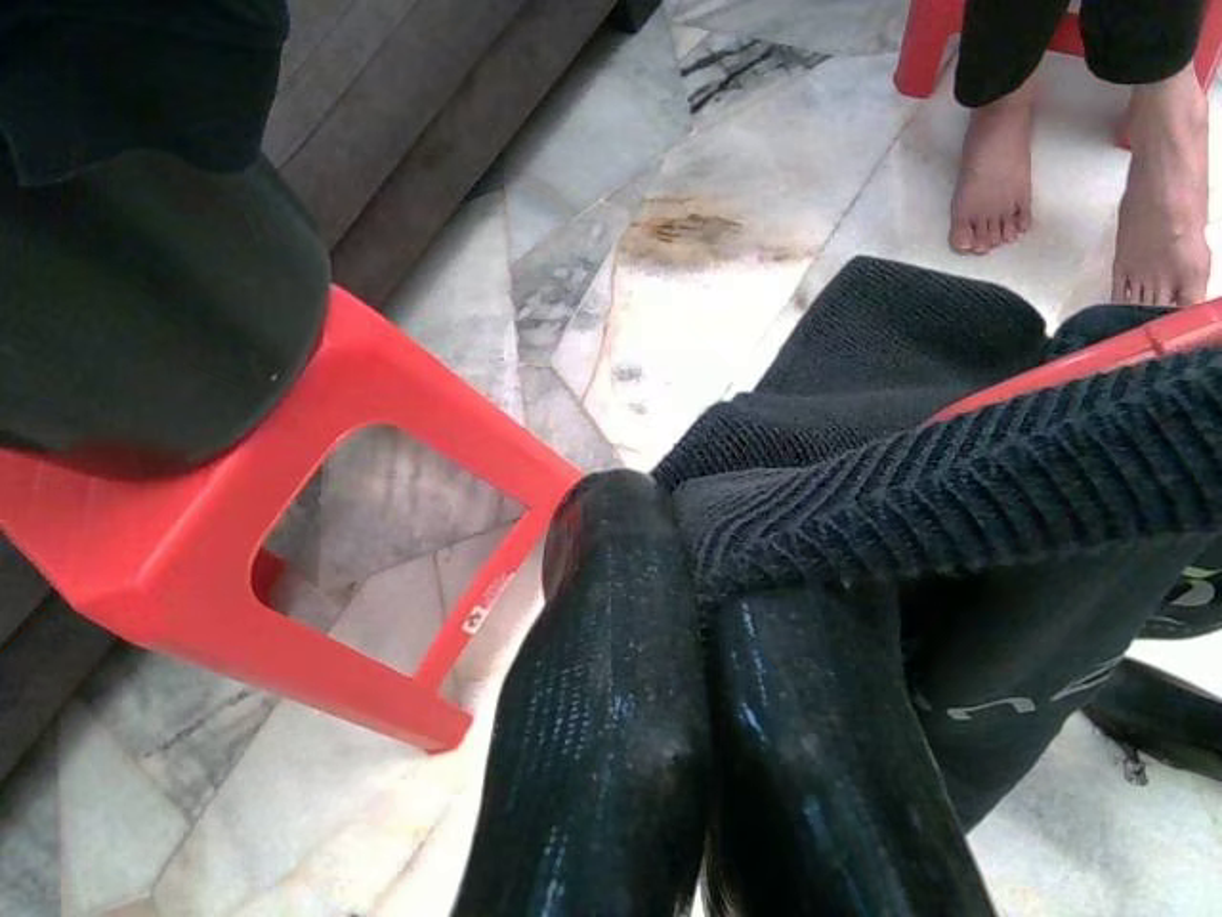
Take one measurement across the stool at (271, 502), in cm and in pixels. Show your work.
Real size ≈ 27.3 cm
Edge pixels: (200, 664), (360, 304)
Size in the image = sqrt((360 - 200)^2 + (664 - 304)^2) = 394 px
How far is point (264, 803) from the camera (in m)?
0.818
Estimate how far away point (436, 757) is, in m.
0.786
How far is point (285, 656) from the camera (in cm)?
57.1
